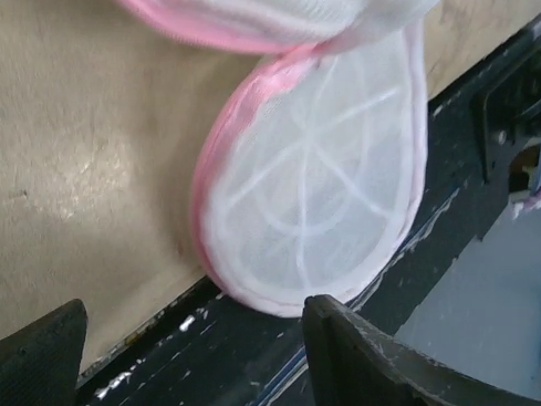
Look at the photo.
Does the spot at column 194, row 226 or the spot at column 443, row 118 sit farther from the camera?
Answer:
The spot at column 443, row 118
distance camera the spot at column 232, row 148
Measure in inches. Roughly is fine.
Answer:
6 inches
I'm wondering how far the spot at column 464, row 302 is from the spot at column 194, row 226. Measure in inches. Roughly is fine.
Answer:
11 inches
Report the depth value at the spot at column 432, row 111. Measure in inches. Roughly is fine.
Answer:
12 inches
Which of the spot at column 259, row 367 and the spot at column 349, row 325 is at the greater distance from the camera?
Answer:
The spot at column 259, row 367
